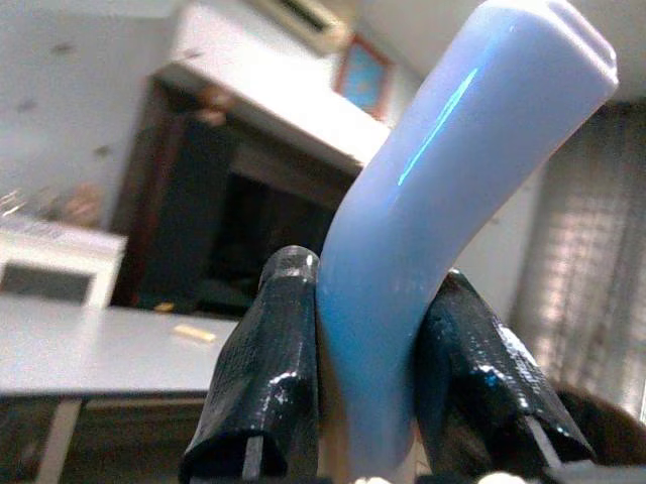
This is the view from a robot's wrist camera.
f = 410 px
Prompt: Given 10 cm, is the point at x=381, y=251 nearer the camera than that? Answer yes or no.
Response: yes

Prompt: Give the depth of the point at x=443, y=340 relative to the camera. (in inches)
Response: approximately 2.5 in

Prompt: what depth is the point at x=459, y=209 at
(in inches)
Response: approximately 2.5 in

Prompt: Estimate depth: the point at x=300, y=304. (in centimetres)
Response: approximately 7.1 cm

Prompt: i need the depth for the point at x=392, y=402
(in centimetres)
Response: approximately 7.1 cm

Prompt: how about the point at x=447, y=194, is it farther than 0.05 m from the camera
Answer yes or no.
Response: yes

